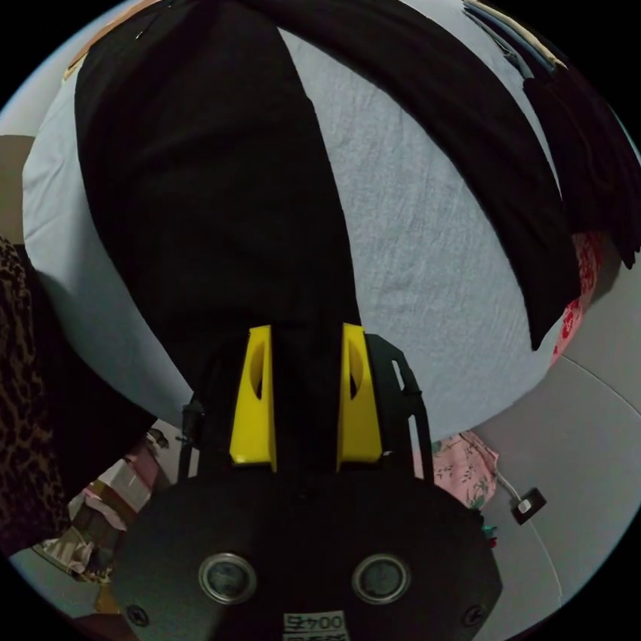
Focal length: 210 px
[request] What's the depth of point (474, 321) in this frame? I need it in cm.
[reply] 21.0 cm
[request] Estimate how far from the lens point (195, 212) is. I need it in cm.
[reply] 15.3 cm
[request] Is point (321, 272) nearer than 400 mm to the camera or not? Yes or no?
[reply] Yes
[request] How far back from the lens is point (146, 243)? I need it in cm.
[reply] 15.4 cm
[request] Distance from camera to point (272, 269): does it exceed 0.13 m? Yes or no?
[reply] Yes
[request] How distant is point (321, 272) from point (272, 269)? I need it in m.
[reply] 0.041 m
